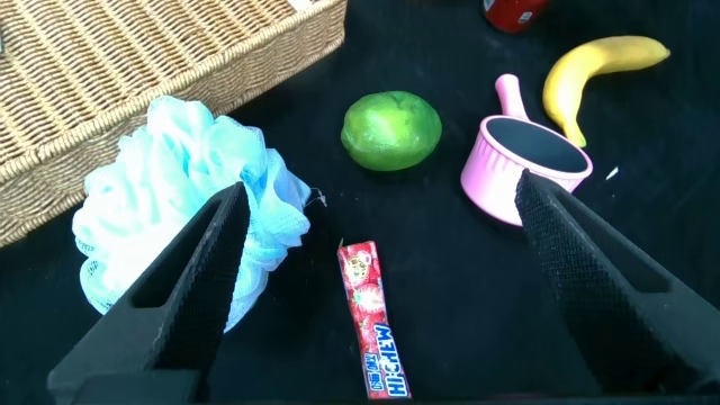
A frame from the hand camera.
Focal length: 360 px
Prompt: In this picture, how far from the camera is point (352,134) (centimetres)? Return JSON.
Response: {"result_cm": 27.9}

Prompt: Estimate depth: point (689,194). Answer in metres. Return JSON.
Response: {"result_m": 0.361}

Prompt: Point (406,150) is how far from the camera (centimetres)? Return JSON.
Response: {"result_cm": 27.7}

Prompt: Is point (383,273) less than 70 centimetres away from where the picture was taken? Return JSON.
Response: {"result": true}

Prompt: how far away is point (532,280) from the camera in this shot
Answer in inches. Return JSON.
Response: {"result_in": 12.0}

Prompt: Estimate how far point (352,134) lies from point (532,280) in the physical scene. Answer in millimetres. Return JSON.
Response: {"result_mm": 195}

